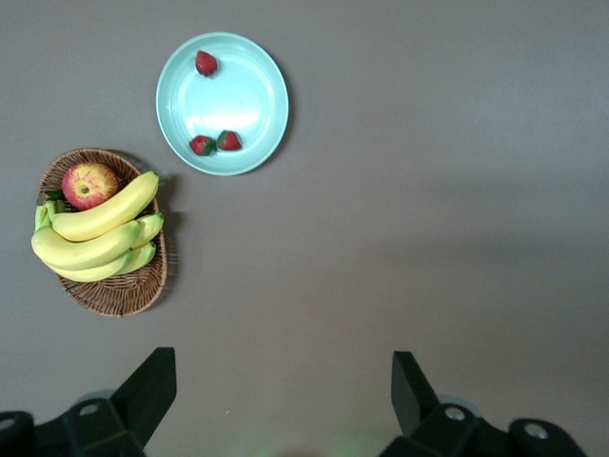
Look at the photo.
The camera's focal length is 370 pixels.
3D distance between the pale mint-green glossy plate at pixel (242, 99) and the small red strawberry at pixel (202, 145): 0.091 meters
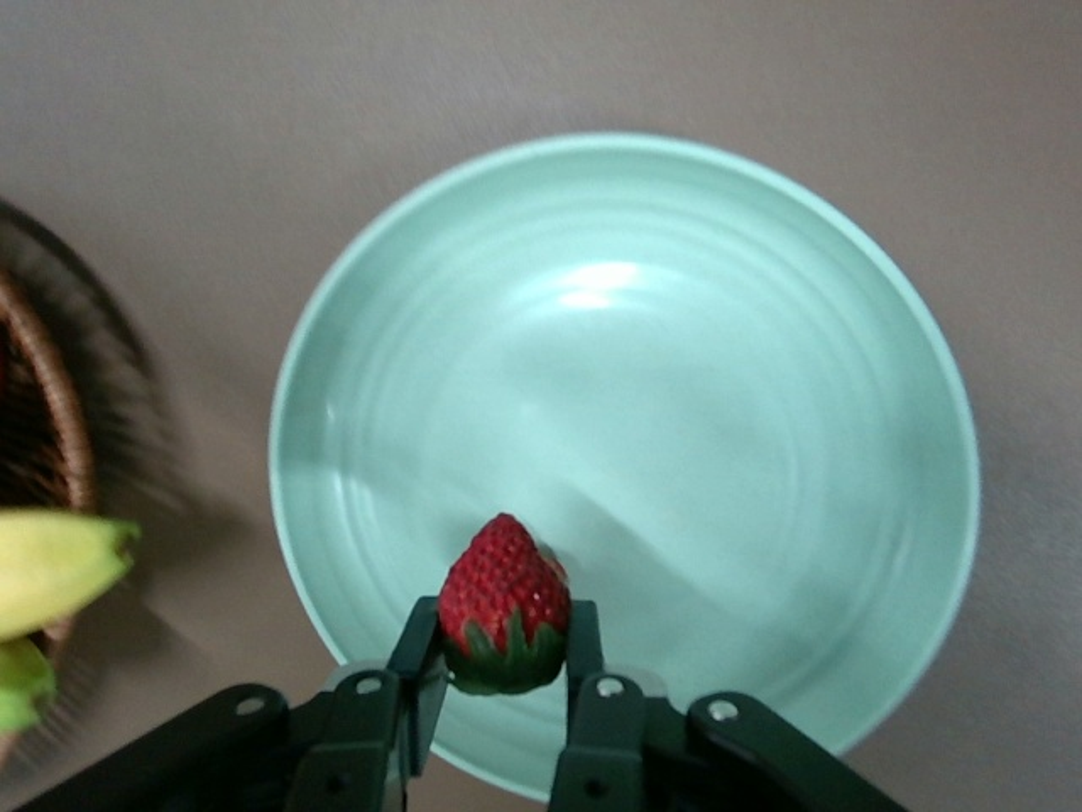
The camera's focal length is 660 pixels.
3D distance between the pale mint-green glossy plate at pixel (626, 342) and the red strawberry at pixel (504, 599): 0.088 meters
